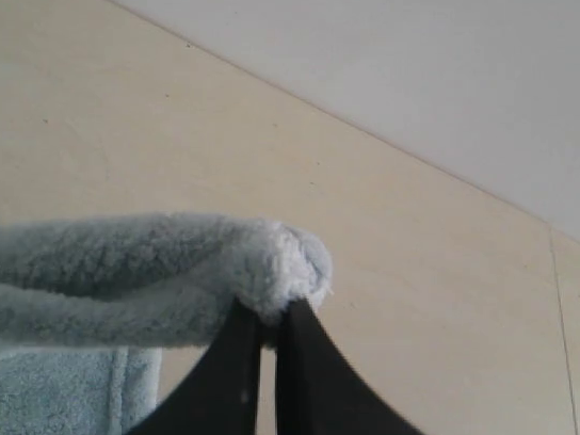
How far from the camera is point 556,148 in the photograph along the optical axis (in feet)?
1.315

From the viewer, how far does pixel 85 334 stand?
0.142m

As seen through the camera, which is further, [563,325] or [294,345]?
[563,325]

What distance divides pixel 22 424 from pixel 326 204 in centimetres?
22.3

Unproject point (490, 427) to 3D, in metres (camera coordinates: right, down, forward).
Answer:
(0.135, 0.141, 0.368)

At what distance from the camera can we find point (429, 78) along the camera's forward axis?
357mm

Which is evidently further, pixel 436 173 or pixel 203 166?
pixel 436 173

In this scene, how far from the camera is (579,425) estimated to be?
0.418m

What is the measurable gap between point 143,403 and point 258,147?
17.9 cm

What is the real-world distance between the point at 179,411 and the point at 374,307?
293 mm

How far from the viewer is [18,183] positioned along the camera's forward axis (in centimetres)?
26.5

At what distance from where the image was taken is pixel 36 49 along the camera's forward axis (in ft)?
0.984

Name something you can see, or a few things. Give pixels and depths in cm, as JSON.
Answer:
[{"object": "towel", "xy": [275, 259], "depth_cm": 11.8}]

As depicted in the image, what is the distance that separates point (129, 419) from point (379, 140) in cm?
27.9

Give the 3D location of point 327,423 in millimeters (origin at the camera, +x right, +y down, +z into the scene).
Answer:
(5, 27, 71)

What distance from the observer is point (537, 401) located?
402 millimetres

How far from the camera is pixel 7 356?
0.758ft
